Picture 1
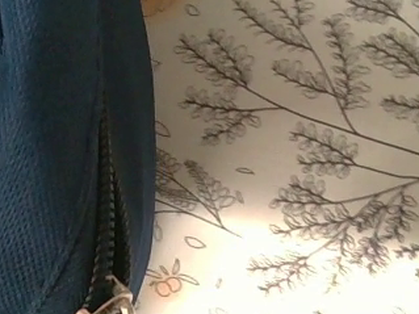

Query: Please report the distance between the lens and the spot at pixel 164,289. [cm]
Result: ~16.2 centimeters
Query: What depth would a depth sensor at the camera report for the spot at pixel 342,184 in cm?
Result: ~14.9 centimeters
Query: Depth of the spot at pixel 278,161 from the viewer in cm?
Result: ~15.3 centimeters
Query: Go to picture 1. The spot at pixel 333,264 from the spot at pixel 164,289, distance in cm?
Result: ~5.2 centimeters
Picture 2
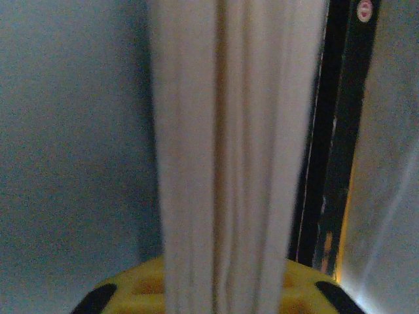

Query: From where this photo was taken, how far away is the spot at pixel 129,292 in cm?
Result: ~6.1 centimeters
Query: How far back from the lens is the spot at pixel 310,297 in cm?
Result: ~5.7 centimeters
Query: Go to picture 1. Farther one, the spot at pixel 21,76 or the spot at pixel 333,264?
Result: the spot at pixel 333,264
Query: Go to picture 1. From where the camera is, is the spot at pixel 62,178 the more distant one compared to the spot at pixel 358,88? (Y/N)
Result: N
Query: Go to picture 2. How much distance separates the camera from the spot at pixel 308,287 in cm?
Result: ~6.1 centimeters
